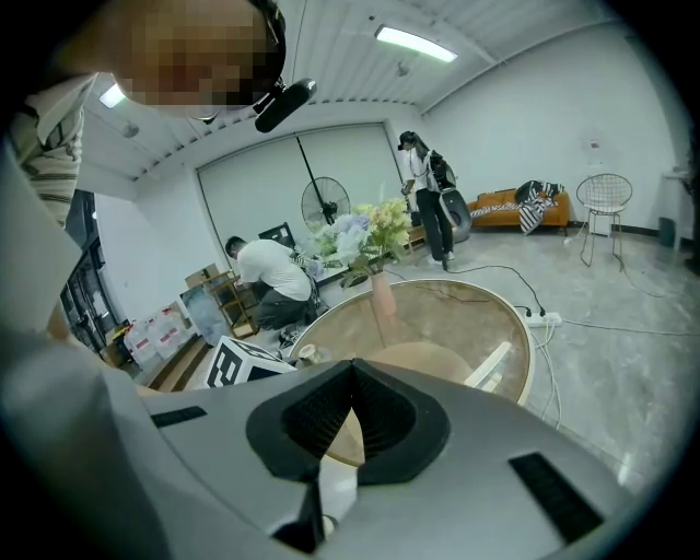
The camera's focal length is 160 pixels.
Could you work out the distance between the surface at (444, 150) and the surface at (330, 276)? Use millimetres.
Around 3346 millimetres.
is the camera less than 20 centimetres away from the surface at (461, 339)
nope
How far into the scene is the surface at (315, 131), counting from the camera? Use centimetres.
The depth is 216.0 centimetres.
